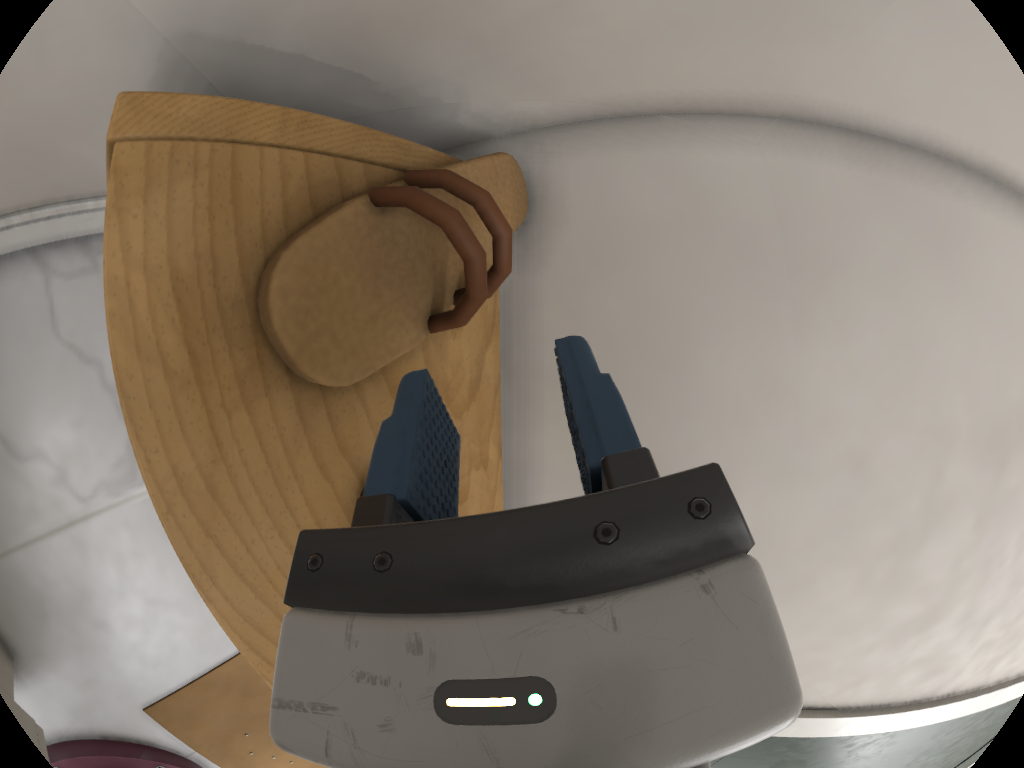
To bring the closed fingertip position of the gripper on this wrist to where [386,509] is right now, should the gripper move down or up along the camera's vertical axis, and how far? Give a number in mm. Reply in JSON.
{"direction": "down", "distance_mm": 26}

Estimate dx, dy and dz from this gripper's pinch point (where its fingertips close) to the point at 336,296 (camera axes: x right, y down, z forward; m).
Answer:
(-0.080, -0.045, 0.024)

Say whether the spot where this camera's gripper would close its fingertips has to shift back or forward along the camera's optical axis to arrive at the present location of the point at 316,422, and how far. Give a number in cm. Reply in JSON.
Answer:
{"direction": "forward", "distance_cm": 4.3}

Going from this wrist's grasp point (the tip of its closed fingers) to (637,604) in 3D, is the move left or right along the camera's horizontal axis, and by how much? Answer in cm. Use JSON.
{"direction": "right", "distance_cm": 2.3}

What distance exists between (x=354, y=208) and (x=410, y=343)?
0.274 ft

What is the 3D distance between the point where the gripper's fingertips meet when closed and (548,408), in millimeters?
223

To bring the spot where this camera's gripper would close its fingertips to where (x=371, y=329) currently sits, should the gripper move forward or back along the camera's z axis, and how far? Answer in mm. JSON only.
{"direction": "forward", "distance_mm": 46}

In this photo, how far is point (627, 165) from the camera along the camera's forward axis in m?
0.254

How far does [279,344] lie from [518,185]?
23.8 centimetres

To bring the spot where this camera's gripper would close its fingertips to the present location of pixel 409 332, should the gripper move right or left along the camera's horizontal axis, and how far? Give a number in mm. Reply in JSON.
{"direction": "left", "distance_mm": 56}

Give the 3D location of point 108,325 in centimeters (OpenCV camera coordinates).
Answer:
(-15.5, -2.2, 7.4)

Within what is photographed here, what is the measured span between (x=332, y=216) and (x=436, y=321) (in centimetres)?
8.7

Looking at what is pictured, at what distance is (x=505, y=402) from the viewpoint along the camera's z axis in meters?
0.374

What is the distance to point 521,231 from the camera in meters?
0.318

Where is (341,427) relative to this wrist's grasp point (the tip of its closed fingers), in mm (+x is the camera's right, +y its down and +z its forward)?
(-94, 21, 58)

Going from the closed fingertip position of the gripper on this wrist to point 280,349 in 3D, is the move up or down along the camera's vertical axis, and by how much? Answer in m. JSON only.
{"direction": "up", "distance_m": 0.019}

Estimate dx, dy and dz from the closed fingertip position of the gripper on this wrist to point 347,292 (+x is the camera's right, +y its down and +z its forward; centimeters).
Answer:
(-7.7, -4.8, 2.9)

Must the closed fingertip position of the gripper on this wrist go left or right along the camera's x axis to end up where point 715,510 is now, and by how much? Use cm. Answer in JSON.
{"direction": "right", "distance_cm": 4.0}

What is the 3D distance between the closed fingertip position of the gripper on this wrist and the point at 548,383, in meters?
0.215

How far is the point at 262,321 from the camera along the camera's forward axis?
0.442 feet
